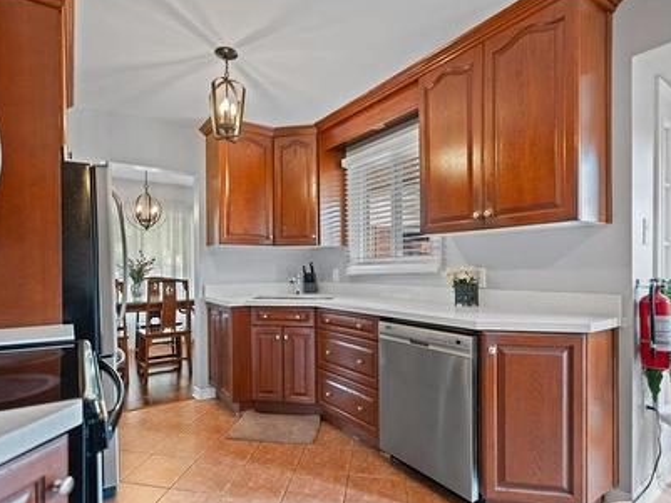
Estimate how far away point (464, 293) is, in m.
2.463
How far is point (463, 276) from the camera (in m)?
2.482
